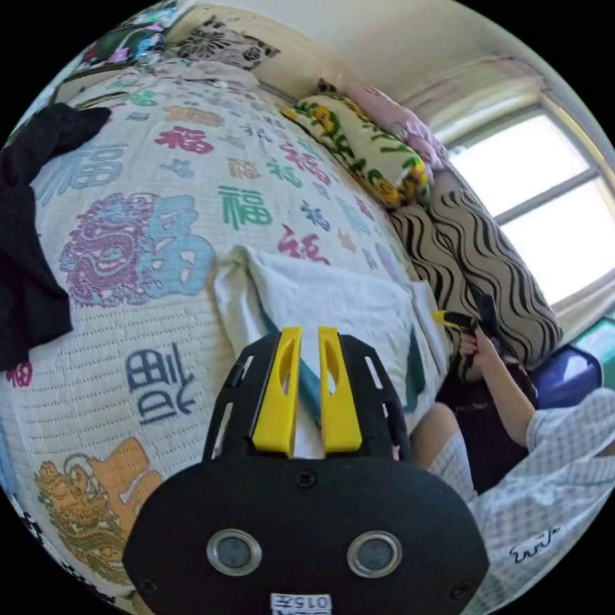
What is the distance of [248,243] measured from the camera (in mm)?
292

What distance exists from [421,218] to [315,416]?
120.0cm

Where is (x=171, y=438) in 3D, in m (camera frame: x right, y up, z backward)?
(-0.131, -0.121, -0.138)

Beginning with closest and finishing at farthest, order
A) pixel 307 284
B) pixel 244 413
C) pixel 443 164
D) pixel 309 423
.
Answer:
pixel 244 413
pixel 309 423
pixel 307 284
pixel 443 164

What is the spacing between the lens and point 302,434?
220 millimetres

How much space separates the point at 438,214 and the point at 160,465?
4.643 ft

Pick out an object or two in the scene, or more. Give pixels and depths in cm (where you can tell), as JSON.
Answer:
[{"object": "patterned bedspread", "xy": [145, 182]}, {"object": "white t-shirt", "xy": [336, 309], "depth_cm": 33.3}]

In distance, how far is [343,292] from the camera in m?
0.36

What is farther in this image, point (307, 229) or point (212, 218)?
point (307, 229)

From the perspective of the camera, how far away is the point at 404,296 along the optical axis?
1.834 feet

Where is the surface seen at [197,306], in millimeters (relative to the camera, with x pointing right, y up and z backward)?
(-126, 2, -208)

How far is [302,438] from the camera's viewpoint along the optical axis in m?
0.22

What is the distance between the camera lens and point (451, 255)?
0.90 meters

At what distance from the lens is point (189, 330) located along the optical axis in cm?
19.2

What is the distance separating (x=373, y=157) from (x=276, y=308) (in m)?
1.06

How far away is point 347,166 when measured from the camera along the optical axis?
97.0 centimetres

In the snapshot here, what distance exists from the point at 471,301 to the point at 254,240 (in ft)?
3.51

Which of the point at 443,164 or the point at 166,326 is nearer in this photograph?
the point at 166,326
